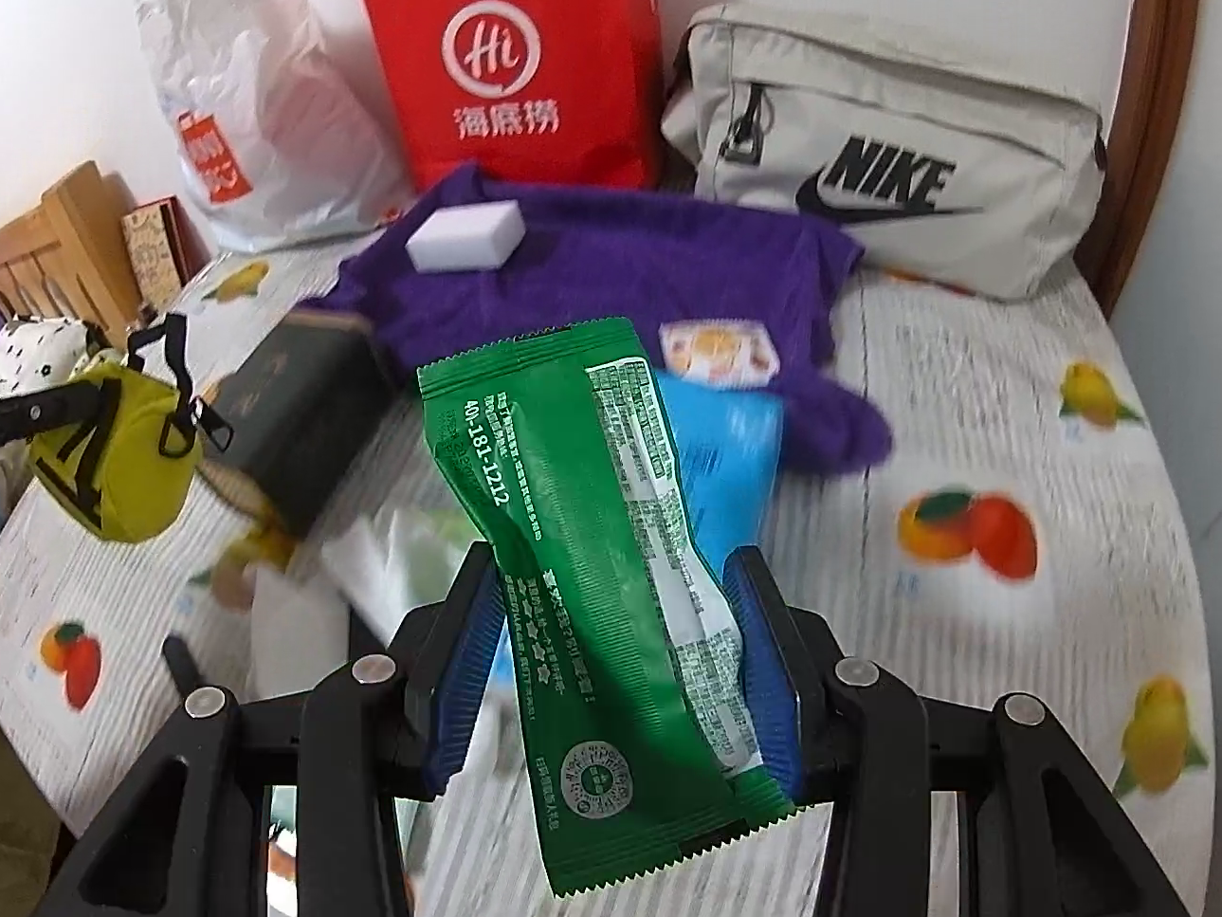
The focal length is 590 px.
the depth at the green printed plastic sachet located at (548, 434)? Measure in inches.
4.8in from the camera.
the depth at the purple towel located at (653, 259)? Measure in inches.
16.6in from the camera.
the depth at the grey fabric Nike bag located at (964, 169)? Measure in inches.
13.1in from the camera.
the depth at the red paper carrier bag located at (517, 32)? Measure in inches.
15.1in from the camera.
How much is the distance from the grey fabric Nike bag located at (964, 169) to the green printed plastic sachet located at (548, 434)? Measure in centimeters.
roughly 37.8cm
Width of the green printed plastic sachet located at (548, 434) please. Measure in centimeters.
Somewhere near 3.9cm.
